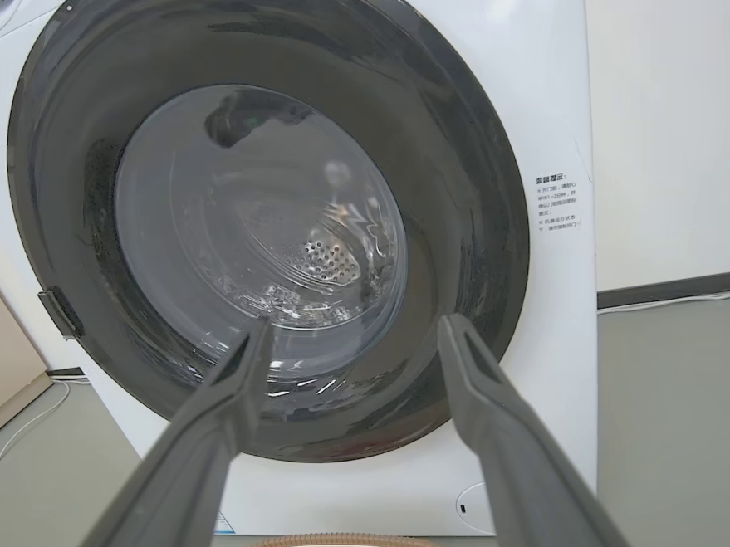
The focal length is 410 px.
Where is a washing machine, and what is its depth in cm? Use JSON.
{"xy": [270, 139], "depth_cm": 35.8}
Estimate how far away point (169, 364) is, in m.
0.460
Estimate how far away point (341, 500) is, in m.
0.523
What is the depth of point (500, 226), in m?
0.302
